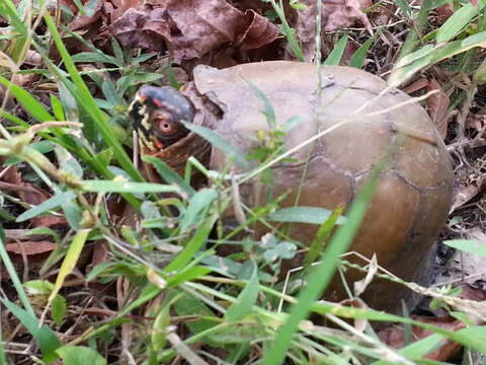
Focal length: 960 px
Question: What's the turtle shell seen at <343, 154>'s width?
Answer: 3.4 in

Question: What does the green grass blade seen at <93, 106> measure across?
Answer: 0.2 in

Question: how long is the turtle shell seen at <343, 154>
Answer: 5.0 in

